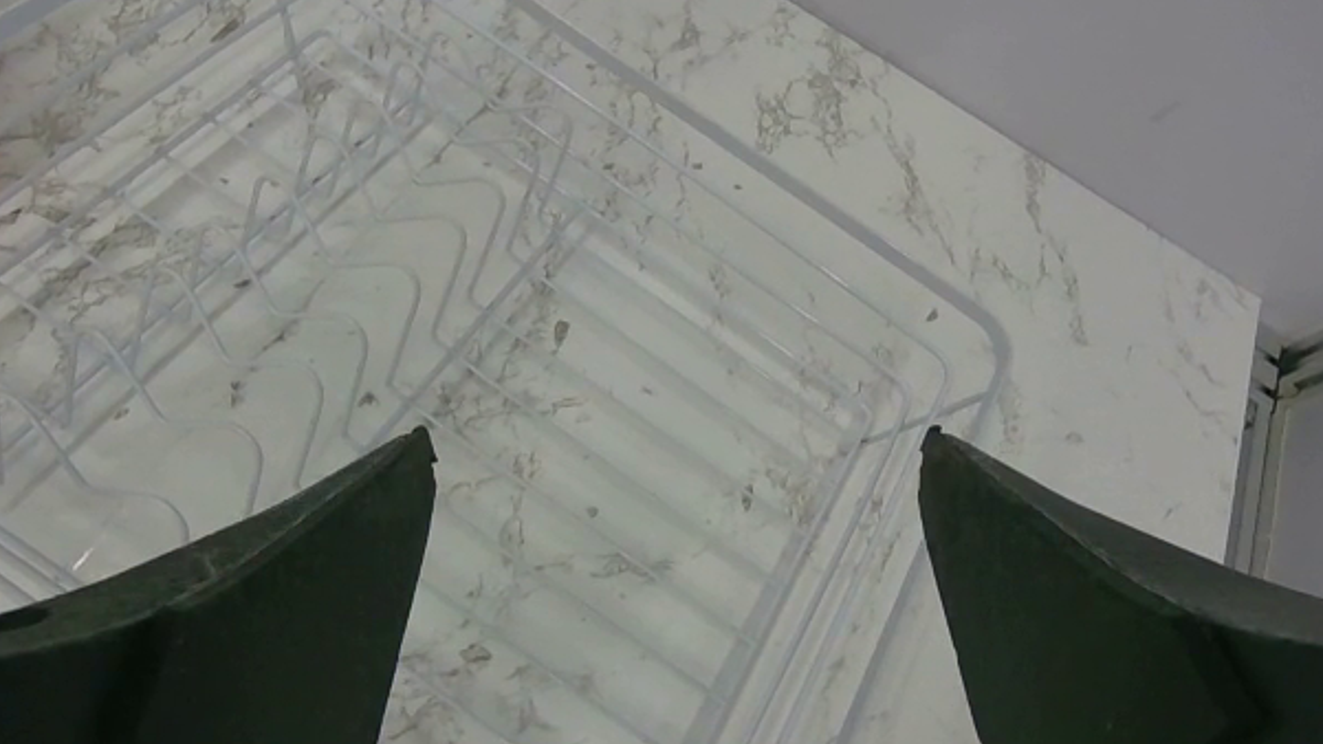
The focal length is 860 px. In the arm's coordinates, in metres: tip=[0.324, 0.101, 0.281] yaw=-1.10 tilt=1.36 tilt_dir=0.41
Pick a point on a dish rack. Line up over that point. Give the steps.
Dish rack: at (329, 199)
Going straight down, the gripper lands at: (507, 663)
Offset right in the image: about -0.113 m
Offset up in the image: about 0.223 m
Image right, in the arm's axes = (cos(yaw), sin(yaw)) = (cos(-1.10), sin(-1.10)) = (0.454, -0.891)
Image up, in the arm's axes = (-sin(yaw), cos(yaw)) = (0.891, 0.454)
Move = offset right * image right + offset up * image up = -0.113 * (0.454, -0.891) + 0.223 * (0.891, 0.454) = (0.147, 0.202) m
Goal = tip + move = (0.324, 0.101) + (0.147, 0.202) = (0.471, 0.303) m
Length of the move = sqrt(0.147^2 + 0.202^2) = 0.250 m
Already lined up (within 0.02 m)? 0.250 >= 0.02, so no
